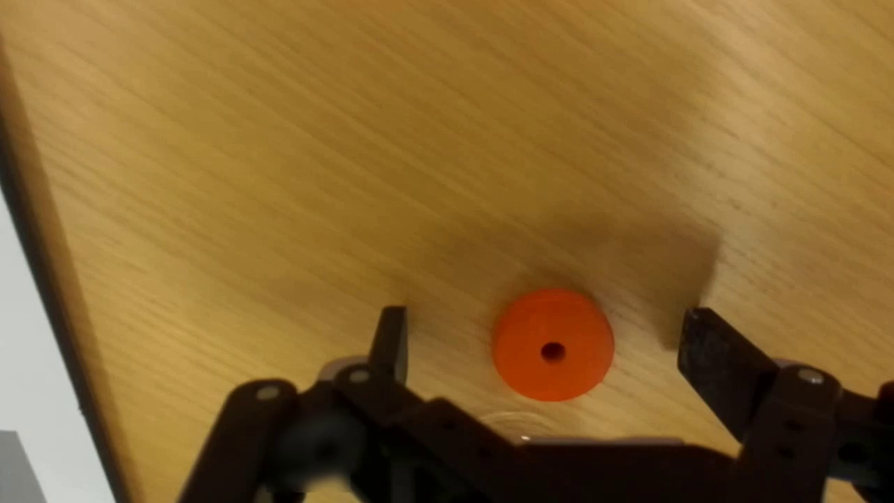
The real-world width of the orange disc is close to 0.036m.
